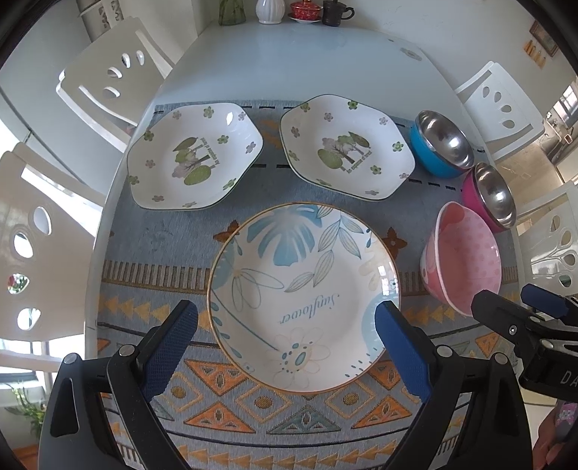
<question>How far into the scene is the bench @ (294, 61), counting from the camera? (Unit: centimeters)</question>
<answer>About 45.7 cm from the camera.</answer>
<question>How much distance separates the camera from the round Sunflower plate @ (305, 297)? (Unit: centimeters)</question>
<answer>Looks like 23.8 cm.</answer>
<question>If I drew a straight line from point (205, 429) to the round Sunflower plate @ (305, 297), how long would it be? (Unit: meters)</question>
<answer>Best guess: 0.203 m.</answer>
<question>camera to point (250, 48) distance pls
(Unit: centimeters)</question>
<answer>48.0 cm.</answer>
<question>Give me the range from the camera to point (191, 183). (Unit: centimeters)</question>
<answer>27.5 cm or so.</answer>
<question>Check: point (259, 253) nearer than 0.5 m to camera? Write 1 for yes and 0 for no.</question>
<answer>1</answer>
